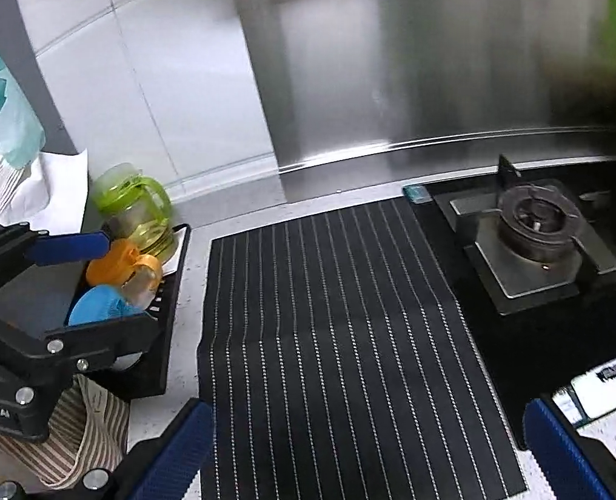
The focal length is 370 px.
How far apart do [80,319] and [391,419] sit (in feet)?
1.226

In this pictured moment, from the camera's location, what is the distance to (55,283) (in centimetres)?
39.7

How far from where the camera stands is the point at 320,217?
0.559m

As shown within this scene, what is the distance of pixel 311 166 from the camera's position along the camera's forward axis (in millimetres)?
564

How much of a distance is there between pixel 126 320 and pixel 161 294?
39.6cm

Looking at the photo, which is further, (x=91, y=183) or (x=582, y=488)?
(x=91, y=183)

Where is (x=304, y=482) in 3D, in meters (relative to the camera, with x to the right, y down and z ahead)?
(-0.010, 0.210, 0.292)

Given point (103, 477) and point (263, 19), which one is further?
point (263, 19)

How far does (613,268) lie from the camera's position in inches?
14.25

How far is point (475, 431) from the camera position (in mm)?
288

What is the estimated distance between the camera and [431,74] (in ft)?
1.596

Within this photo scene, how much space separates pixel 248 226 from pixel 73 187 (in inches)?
11.87

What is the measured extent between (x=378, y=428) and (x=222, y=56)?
486 mm

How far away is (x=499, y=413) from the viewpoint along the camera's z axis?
0.294 m

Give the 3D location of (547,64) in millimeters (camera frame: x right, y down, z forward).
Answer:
(370, -321, 461)

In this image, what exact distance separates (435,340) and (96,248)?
32.8cm

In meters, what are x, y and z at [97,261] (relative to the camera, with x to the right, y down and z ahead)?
(-0.293, 0.007, 0.458)

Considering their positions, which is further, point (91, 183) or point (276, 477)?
point (91, 183)

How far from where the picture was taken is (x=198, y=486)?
0.307m

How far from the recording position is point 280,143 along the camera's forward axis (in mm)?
548

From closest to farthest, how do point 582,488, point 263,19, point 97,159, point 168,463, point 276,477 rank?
point 582,488
point 168,463
point 276,477
point 263,19
point 97,159

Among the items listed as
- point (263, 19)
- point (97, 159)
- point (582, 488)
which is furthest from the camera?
point (97, 159)

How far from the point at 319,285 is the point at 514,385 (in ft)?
0.843
